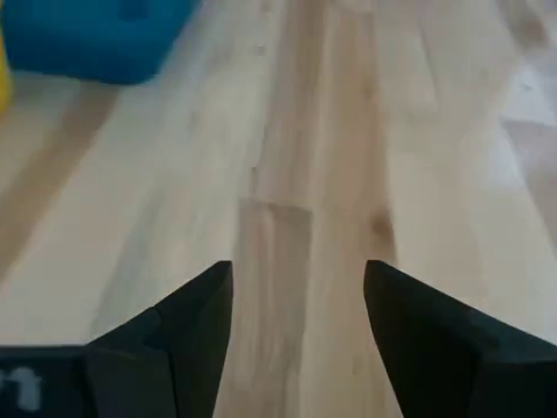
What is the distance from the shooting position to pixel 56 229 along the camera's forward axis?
0.566 ft

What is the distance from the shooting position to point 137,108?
0.766 feet

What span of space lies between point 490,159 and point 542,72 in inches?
5.85

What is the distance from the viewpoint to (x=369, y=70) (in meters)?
0.296

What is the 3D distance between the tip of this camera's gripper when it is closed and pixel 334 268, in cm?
7.3

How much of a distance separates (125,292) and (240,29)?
24.3 centimetres

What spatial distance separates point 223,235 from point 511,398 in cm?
14.4

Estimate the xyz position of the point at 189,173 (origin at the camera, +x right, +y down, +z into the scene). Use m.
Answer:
(-0.049, -0.019, 0.205)

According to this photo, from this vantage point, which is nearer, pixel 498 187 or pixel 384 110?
pixel 498 187

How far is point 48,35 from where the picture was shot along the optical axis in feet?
0.733

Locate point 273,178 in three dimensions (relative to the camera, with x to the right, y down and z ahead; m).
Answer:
(-0.003, -0.017, 0.211)

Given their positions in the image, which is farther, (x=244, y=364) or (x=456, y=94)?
(x=456, y=94)

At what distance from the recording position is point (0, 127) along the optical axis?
20.9cm

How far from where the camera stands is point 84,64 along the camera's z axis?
23.9 centimetres

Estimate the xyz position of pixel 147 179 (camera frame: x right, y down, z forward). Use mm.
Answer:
(-70, -16, 199)

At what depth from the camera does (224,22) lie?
31.6 cm

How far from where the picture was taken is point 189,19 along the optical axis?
1.021 feet

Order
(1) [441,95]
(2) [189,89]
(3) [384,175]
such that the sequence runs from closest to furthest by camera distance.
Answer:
(3) [384,175], (2) [189,89], (1) [441,95]

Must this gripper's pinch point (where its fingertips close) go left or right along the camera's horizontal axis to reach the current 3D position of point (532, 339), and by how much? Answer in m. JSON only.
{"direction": "right", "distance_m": 0.036}

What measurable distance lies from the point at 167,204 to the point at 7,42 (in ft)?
0.522

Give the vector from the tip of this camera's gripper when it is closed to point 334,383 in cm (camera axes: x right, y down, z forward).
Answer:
(1.5, 4.8, 3.7)

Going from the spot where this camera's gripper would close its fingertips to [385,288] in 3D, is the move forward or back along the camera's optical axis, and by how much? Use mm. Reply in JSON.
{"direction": "back", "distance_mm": 19}

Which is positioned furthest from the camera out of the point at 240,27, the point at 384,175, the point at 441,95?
the point at 240,27

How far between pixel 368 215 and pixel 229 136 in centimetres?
9.5

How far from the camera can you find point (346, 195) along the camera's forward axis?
0.209 metres

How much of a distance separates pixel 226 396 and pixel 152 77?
21.0cm
